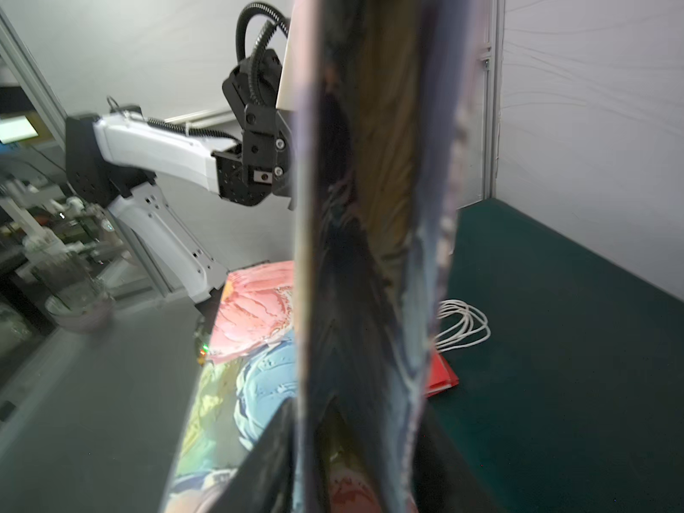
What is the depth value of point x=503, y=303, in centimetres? 56.5 centimetres.
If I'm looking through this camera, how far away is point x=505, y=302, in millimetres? 564 millimetres.
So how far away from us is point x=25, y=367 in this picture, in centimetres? 70.9 centimetres.
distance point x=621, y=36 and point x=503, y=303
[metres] 0.480 metres.
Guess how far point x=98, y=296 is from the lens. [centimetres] 74.7 centimetres.
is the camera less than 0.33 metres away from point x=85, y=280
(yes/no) No.
